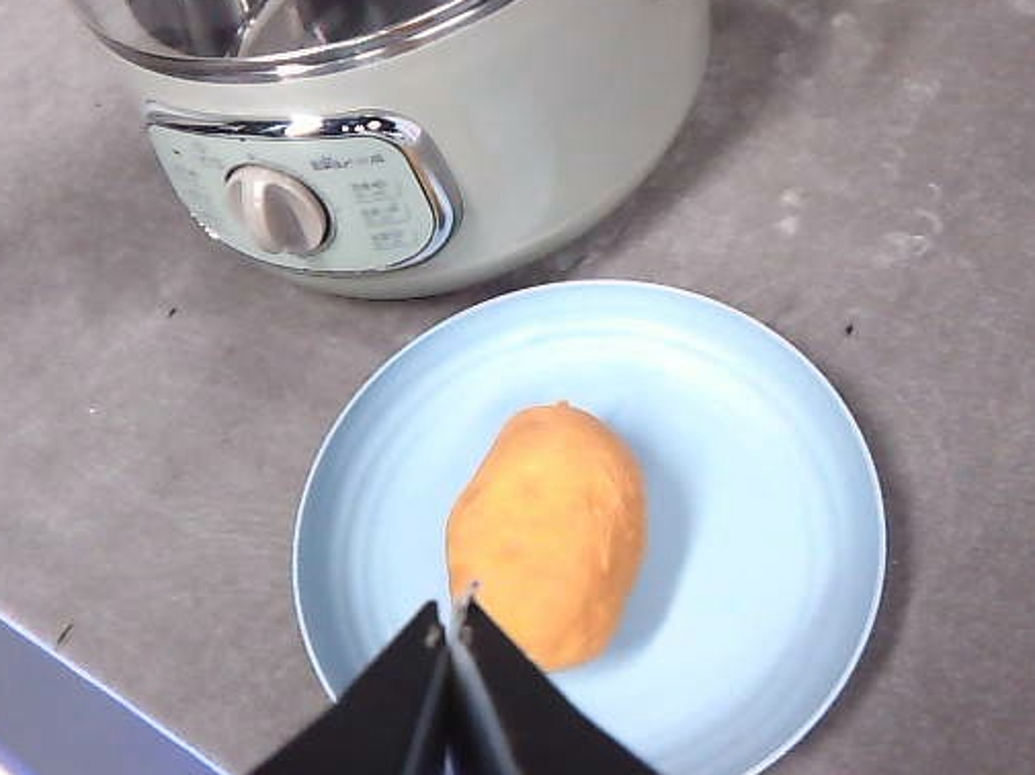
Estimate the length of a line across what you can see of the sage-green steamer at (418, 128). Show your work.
Real size ~ 20.9 cm
Edges: (148, 128), (679, 128)
Apparent size = 679 - 148 = 531 px
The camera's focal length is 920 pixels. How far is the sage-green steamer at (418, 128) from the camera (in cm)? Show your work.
Depth = focal length * real size / apparent size = 920 * 20.9 / 531 = 36.2 cm
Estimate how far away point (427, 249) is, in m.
0.354
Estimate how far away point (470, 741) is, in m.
0.104
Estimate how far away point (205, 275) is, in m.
0.461
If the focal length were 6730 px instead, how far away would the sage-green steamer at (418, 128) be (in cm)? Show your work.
Depth = focal length * real size / apparent size = 6730 * 20.9 / 531 = 264.9 cm
